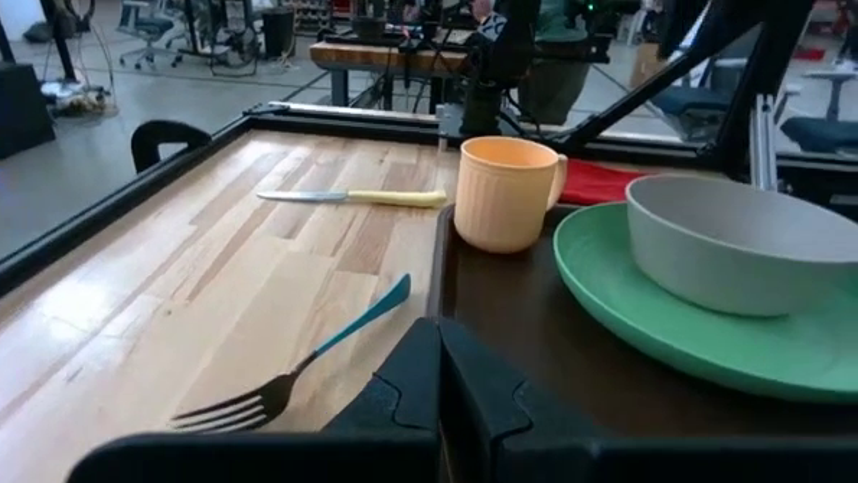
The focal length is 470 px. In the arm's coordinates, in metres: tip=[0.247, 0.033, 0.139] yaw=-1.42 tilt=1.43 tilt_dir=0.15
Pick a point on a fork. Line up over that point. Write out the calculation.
Fork: pixel (250, 410)
Going straight down, the gripper lands: below the picture
Error right in the picture ~ -0.093 m
Error up in the picture ~ 0.109 m
Picture right, in the arm's axes = (cos(yaw), sin(yaw)) = (cos(-1.42), sin(-1.42)) = (0.150, -0.989)
Picture up, in the arm's axes = (-sin(yaw), cos(yaw)) = (0.989, 0.150)
Move = error right * picture right + error up * picture up = -0.093 * (0.150, -0.989) + 0.109 * (0.989, 0.150) = (0.094, 0.108) m
Goal = tip + move = (0.247, 0.033) + (0.094, 0.108) = (0.341, 0.141) m
Length of the move = sqrt(0.094**2 + 0.108**2) = 0.143 m
Lined up before the move (within 0.02 m)? 0.143 >= 0.02, so no
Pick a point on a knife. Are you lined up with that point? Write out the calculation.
Knife: pixel (427, 199)
Going straight down, the gripper lands: below the picture
Error right in the picture ~ 0.023 m
Error up in the picture ~ 0.410 m
Picture right, in the arm's axes = (cos(yaw), sin(yaw)) = (cos(-1.42), sin(-1.42)) = (0.150, -0.989)
Picture up, in the arm's axes = (-sin(yaw), cos(yaw)) = (0.989, 0.150)
Move = error right * picture right + error up * picture up = 0.023 * (0.150, -0.989) + 0.410 * (0.989, 0.150) = (0.409, 0.039) m
Goal = tip + move = (0.247, 0.033) + (0.409, 0.039) = (0.656, 0.072) m
Length of the move = sqrt(0.409**2 + 0.039**2) = 0.411 m
Lined up (within 0.02 m)? 0.411 >= 0.02, so no
